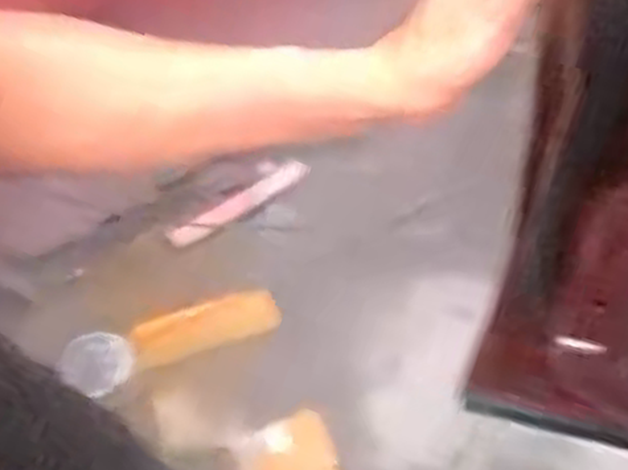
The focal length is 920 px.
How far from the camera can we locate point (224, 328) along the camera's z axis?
1.489 metres

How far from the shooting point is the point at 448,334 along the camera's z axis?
146.3 cm

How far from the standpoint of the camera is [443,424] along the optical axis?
1414mm

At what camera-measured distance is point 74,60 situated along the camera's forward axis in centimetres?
47.2

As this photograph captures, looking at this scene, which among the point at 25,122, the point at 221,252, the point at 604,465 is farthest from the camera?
the point at 221,252

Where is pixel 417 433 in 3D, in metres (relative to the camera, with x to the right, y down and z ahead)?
(0.154, 0.300, 1.412)

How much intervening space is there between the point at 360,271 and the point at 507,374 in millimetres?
543

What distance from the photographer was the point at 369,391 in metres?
1.440

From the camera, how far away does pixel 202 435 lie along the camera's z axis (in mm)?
1387

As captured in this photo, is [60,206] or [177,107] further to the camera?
[60,206]

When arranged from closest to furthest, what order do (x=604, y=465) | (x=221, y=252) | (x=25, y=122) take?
(x=25, y=122) → (x=604, y=465) → (x=221, y=252)

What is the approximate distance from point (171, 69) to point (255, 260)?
1.065 m

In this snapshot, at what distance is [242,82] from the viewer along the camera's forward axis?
18.78 inches

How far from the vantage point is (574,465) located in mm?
1402

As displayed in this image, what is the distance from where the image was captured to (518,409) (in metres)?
1.042

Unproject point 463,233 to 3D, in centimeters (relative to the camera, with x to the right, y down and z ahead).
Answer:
(23.9, -0.4, 149.8)

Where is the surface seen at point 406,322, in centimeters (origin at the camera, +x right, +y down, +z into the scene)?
(14.6, 14.0, 148.2)

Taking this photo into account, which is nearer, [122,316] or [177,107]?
[177,107]

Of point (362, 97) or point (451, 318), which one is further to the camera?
point (451, 318)

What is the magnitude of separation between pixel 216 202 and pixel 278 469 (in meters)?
0.455

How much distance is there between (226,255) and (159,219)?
0.425 ft

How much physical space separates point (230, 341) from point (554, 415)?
0.606 m

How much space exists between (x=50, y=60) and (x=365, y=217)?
109.7 centimetres
